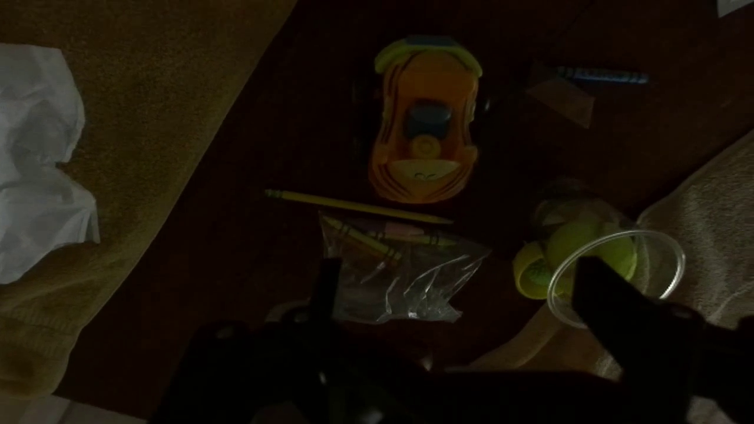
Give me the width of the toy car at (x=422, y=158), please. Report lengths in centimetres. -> It measures about 6.0 centimetres.
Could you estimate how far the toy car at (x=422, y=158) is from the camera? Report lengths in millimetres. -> It's roughly 294 millimetres from the lens.
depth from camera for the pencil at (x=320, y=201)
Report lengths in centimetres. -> That's 37.7 centimetres.
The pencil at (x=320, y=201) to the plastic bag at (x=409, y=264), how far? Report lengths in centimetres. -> Best guess: 9.9 centimetres.
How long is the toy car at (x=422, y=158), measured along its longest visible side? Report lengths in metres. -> Roughly 0.115 metres.
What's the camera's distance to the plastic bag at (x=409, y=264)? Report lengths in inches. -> I'd estimate 15.5 inches.
